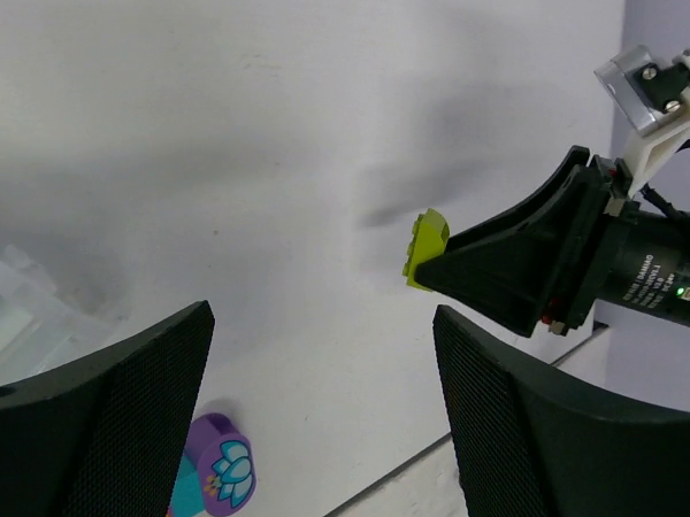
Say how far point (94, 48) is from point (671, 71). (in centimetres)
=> 28.5 centimetres
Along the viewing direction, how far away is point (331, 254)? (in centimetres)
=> 35.9 centimetres
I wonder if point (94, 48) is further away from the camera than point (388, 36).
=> no
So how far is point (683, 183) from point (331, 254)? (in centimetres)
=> 55.2 centimetres
